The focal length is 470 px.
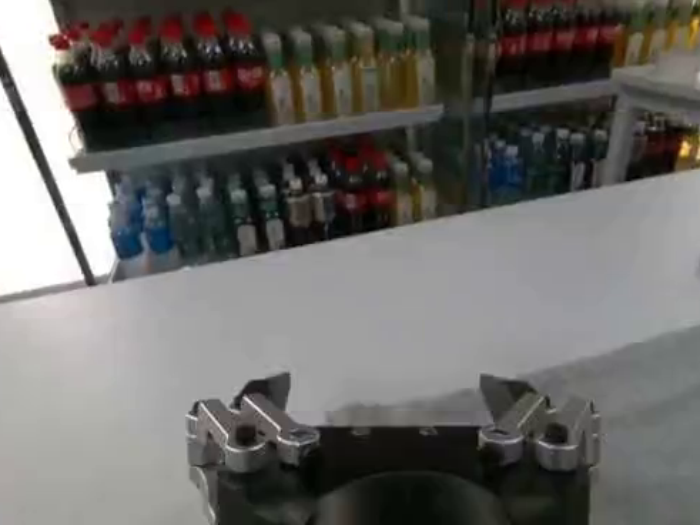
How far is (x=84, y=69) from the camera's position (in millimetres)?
992

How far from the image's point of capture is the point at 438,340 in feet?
1.06

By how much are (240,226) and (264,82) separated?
35.2cm

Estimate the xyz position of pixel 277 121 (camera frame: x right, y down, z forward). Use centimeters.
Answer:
(-17.3, -33.5, 113.0)

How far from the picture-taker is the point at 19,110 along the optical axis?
89.5 cm

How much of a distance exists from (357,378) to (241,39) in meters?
0.97

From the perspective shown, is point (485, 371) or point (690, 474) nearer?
point (690, 474)

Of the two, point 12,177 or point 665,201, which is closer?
point 665,201

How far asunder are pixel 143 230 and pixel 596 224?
1.03m

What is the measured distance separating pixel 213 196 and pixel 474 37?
2.336ft

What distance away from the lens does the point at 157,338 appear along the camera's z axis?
13.71 inches

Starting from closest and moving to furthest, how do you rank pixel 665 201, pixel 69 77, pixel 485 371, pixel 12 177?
pixel 485 371 → pixel 665 201 → pixel 69 77 → pixel 12 177

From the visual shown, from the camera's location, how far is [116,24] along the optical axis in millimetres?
1127

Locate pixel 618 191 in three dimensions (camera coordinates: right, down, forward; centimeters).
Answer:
(29.3, -7.7, 50.8)

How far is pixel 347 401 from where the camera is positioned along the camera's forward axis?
281 mm

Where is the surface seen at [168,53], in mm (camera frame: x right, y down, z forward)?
(-389, -449, 1019)

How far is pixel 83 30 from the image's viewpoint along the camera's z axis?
108.7 centimetres

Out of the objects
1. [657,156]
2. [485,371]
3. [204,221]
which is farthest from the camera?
[657,156]

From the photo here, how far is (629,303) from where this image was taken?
340 mm

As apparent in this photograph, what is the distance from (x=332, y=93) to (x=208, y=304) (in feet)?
2.87

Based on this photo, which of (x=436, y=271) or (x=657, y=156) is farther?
(x=657, y=156)

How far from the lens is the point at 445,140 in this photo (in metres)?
1.25

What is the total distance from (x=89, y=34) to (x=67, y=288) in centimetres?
113.9
